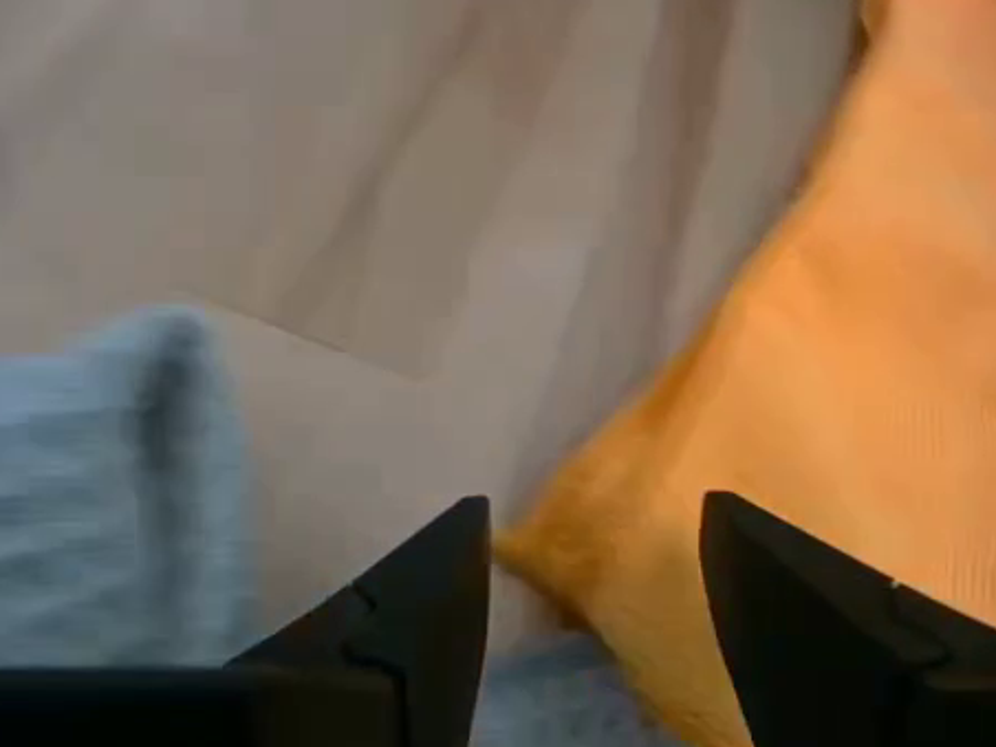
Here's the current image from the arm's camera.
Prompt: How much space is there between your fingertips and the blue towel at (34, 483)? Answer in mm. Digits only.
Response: 72

